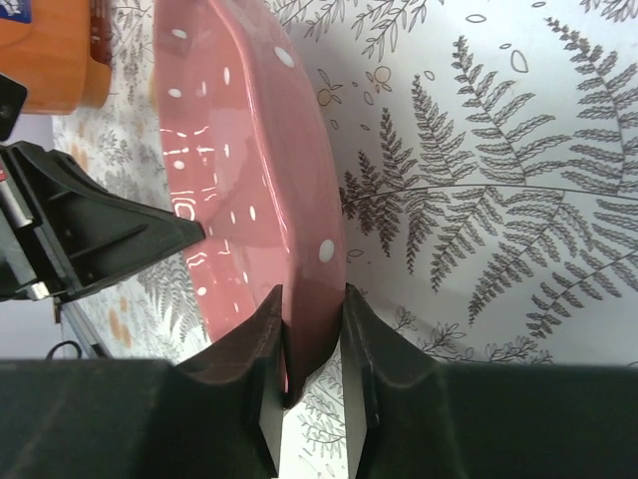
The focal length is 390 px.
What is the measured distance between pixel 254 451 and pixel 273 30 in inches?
4.70

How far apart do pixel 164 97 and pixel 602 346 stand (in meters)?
0.24

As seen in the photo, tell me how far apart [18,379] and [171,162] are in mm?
234

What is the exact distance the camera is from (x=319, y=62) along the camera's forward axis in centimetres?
18.3

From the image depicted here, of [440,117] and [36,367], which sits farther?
[440,117]

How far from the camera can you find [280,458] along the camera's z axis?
92 mm

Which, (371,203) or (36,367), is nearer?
(36,367)

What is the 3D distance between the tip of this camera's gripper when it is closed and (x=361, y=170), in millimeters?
61

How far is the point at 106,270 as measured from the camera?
0.817ft

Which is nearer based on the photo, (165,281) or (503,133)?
(503,133)

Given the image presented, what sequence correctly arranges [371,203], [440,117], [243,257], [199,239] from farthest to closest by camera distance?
[199,239], [243,257], [371,203], [440,117]

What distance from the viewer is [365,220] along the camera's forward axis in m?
0.18

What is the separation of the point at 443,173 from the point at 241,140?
108mm

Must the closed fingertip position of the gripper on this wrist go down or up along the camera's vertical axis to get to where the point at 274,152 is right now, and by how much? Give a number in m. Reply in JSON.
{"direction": "up", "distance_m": 0.044}

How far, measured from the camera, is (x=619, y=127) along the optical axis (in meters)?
0.11

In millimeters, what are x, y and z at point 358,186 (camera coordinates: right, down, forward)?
(18, -26, 177)

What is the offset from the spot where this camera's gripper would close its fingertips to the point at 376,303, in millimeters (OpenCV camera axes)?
(27, 8, 28)

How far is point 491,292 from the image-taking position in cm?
13.9

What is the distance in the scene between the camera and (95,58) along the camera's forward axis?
371 millimetres

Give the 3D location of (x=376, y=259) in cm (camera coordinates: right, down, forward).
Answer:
(2.5, 0.7, 17.4)

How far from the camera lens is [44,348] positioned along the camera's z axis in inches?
28.34

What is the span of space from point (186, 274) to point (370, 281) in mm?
187

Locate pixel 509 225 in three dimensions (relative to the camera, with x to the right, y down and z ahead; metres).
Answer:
(0.064, -0.006, 0.132)

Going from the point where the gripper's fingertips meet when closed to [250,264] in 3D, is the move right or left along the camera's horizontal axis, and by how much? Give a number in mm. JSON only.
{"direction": "left", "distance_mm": 38}

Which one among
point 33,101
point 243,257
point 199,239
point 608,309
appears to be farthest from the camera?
point 33,101

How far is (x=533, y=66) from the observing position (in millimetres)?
120

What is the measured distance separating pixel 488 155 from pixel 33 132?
677 mm
